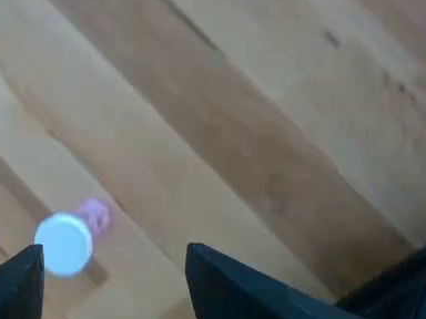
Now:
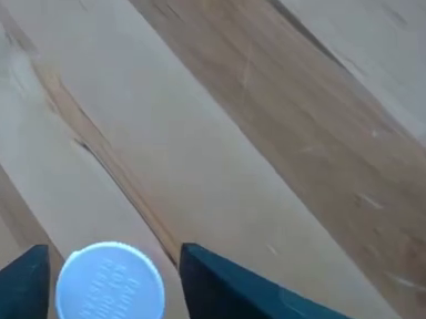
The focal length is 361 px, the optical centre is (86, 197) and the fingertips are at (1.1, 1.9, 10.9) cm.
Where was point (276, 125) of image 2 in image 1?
[178, 103]
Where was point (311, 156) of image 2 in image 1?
[203, 123]
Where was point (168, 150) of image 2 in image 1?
[107, 130]
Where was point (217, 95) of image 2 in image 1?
[136, 85]
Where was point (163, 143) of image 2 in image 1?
[104, 126]
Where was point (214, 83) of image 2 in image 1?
[133, 76]
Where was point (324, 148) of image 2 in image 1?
[211, 116]
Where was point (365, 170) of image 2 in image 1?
[241, 129]
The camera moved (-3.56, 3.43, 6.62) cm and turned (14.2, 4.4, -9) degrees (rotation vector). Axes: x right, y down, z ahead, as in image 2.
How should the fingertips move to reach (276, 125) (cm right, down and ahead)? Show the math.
Match in image 1: (178, 103)
Lens distortion: small
Corrected for the turn = (178, 103) rotated by (-14.2, -4.4, 9) degrees = (153, 208)
Disparity in x = 153 - 276 = -123 px
Pixels from centre = 153 - 86 = 67 px
Depth = (focal length · move right - pixels from centre · move ahead) / disparity = (361 · (-3.56) - 67 · 6.62) / (-123) = (-1285.16 - 443.54) / (-123) = -1728.7 / (-123) = 14.1 cm
Right of the camera = (x - centre x) · depth / focal length = (276 - 86) · 14.1 / 361 = 7.4 cm
Down from the camera = (y - centre y) · depth / focal length = (125 - 197) · 14.1 / 361 = -2.8 cm
Offset = (right, down, depth) - fingertips = (7.4, -2.8, 14.1) - (1.1, 1.9, 10.9) = (6.3, -4.7, 3.2) cm
Between the fingers? no
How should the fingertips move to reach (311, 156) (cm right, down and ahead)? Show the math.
Match in image 1: (203, 123)
Lens distortion: small
Corrected for the turn = (203, 123) rotated by (-14.2, -4.4, 9) degrees = (175, 230)
Disparity in x = 175 - 311 = -136 px
Pixels from centre = 175 - 86 = 89 px
Depth = (focal length · move right - pixels from centre · move ahead) / disparity = (361 · (-3.56) - 89 · 6.62) / (-136) = (-1285.16 - 589.18) / (-136) = -1874.34 / (-136) = 13.8 cm
Right of the camera = (x - centre x) · depth / focal length = (311 - 86) · 13.8 / 361 = 8.6 cm
Down from the camera = (y - centre y) · depth / focal length = (156 - 197) · 13.8 / 361 = -1.6 cm
Offset = (right, down, depth) - fingertips = (8.6, -1.6, 13.8) - (1.1, 1.9, 10.9) = (7.5, -3.5, 2.9) cm
Between the fingers? no
